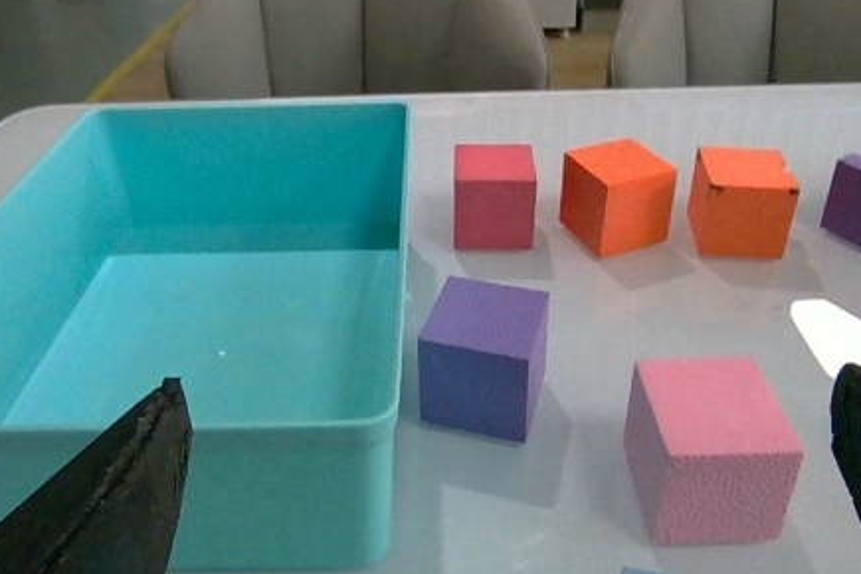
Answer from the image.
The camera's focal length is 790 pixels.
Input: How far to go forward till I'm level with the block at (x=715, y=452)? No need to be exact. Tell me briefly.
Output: Roughly 0.16 m.
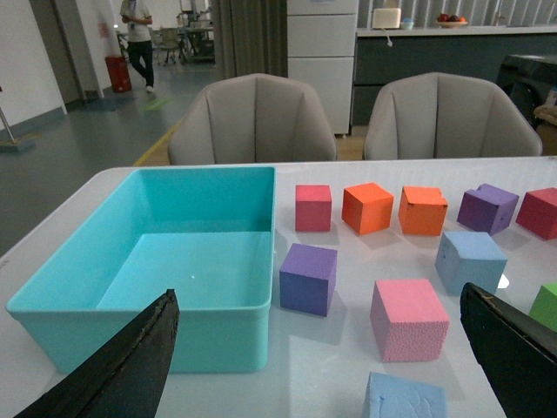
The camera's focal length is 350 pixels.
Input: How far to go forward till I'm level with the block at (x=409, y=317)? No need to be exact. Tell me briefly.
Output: Roughly 0.17 m.
